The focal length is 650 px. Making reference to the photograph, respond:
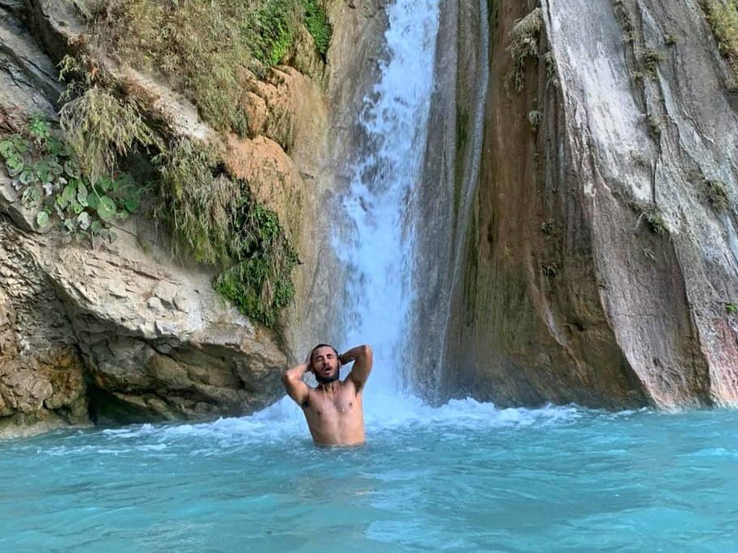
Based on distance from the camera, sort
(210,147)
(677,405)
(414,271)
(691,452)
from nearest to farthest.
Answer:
(691,452)
(677,405)
(210,147)
(414,271)

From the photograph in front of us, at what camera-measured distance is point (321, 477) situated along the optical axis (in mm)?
4833

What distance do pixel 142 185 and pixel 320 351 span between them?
11.9 feet

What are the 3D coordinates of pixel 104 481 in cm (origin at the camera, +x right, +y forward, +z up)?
(-206, 503, -160)

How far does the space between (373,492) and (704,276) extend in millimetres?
5127

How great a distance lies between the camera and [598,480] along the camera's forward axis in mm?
4378

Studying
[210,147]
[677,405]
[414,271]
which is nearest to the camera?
[677,405]

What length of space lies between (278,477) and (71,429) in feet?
15.3

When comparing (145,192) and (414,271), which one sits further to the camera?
(414,271)

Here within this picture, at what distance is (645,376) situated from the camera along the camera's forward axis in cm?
715

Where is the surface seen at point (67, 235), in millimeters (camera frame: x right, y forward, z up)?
(-3642, 7806, 492)

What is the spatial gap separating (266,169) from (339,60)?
334 centimetres

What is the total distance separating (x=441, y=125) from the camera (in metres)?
10.6

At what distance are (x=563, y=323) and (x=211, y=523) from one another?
511 centimetres

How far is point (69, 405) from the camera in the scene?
8487mm

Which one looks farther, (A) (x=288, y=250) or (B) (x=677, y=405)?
(A) (x=288, y=250)

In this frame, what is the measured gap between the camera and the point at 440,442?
19.4ft

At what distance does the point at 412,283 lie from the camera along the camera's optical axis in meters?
9.73

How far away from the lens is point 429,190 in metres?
10.2

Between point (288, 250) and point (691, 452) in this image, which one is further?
point (288, 250)

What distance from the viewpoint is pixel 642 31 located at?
345 inches

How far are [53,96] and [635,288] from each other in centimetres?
740

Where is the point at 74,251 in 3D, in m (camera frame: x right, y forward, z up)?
(-3.54, 7.78, 0.30)
